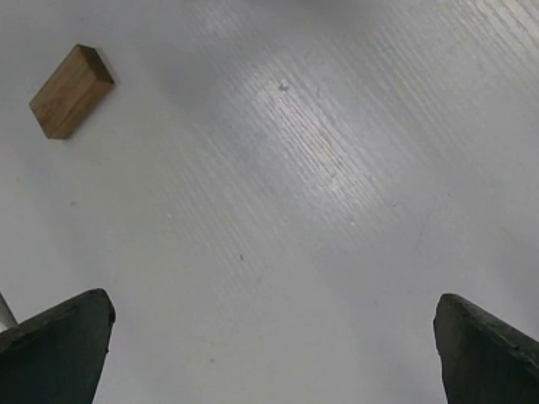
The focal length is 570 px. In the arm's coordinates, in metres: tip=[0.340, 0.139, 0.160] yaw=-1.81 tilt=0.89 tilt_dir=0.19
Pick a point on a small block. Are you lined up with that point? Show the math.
Small block: at (78, 84)
Where the gripper would land if lowered vertically: (421, 247)
Error right in the image ≈ -0.214 m
Error up in the image ≈ 0.092 m
Image right, in the arm's axes = (cos(yaw), sin(yaw)) = (cos(-1.81), sin(-1.81)) = (-0.237, -0.972)
Image up, in the arm's axes = (-sin(yaw), cos(yaw)) = (0.972, -0.237)
Move = error right * image right + error up * image up = -0.214 * (-0.237, -0.972) + 0.092 * (0.972, -0.237) = (0.140, 0.186) m
Goal = tip + move = (0.340, 0.139) + (0.140, 0.186) = (0.480, 0.325) m
Distance to move = sqrt(0.140^2 + 0.186^2) = 0.233 m
Lined up (within 0.02 m)? 0.233 >= 0.02, so no
